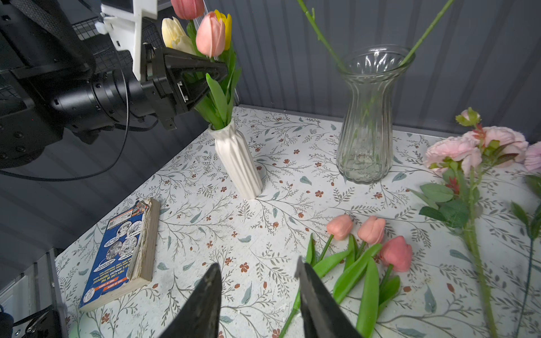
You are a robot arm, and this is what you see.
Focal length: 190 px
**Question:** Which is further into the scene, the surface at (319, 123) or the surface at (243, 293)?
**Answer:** surface at (319, 123)

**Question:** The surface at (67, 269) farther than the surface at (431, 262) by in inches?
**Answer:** 6.9

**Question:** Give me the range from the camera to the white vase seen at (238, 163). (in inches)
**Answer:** 14.5

